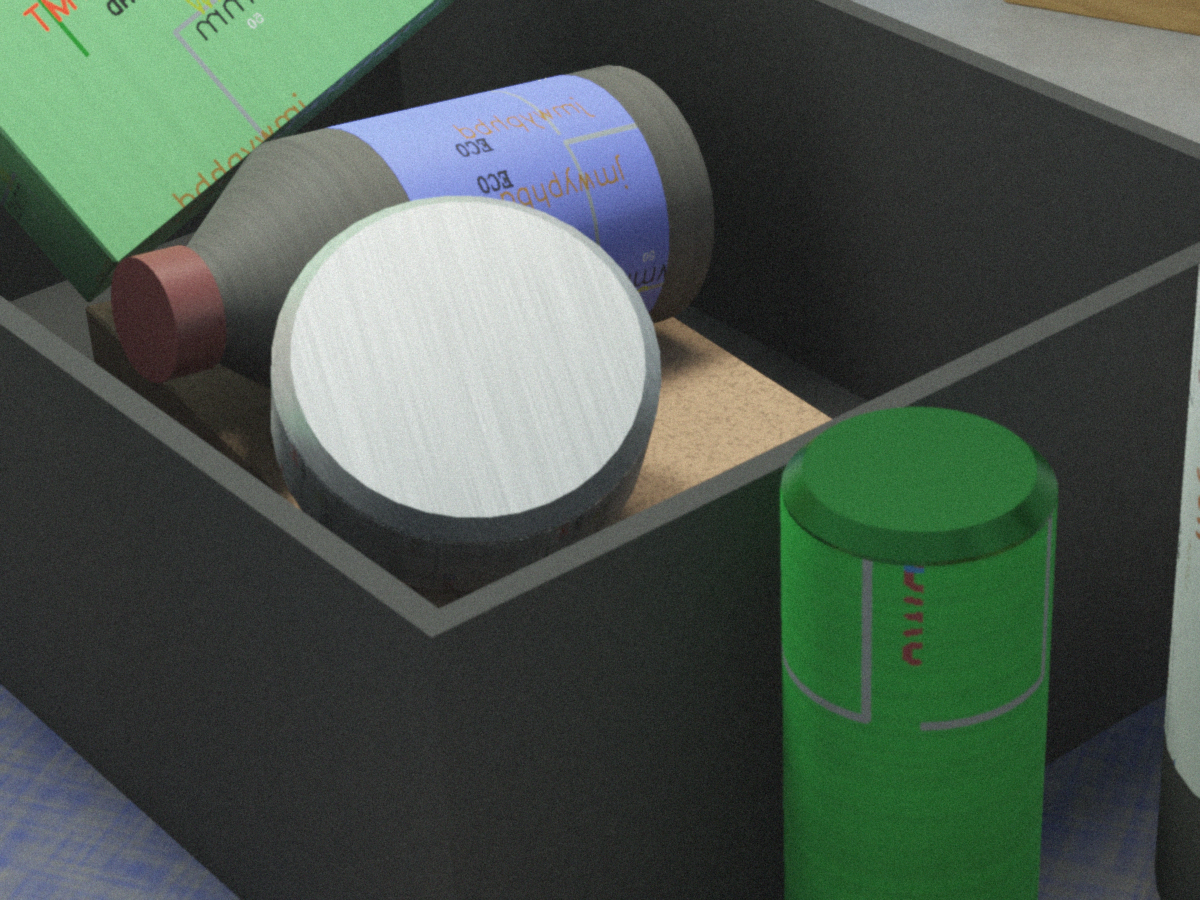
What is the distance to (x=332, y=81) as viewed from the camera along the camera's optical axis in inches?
27.94

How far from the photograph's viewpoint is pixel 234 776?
639 millimetres

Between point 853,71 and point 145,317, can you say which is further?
point 853,71

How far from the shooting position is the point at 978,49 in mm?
3172

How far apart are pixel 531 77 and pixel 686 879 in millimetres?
359

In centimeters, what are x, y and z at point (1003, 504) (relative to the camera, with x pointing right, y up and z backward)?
(7.6, -1.0, -54.5)

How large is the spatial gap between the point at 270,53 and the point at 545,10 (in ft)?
0.648

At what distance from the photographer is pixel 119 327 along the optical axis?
68.4 centimetres

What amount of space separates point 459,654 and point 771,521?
79mm

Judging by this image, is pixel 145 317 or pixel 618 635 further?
pixel 145 317

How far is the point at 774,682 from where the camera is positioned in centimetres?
61.2

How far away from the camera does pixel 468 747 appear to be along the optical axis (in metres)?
0.559

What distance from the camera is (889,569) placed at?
0.539 metres

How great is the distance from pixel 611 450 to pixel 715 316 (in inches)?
10.24

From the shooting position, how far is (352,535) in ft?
2.059

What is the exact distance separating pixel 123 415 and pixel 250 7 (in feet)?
0.448

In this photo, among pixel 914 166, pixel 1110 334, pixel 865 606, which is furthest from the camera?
pixel 914 166

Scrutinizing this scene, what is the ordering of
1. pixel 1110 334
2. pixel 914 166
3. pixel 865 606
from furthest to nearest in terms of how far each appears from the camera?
pixel 914 166 > pixel 1110 334 > pixel 865 606

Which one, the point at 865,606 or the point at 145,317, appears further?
the point at 145,317

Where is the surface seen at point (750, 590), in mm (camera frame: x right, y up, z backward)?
(31, -29, -595)

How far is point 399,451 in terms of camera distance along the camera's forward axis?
0.617 m

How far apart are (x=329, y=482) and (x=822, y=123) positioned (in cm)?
24.2

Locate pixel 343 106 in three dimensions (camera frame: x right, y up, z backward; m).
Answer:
(-0.085, 0.114, -0.960)
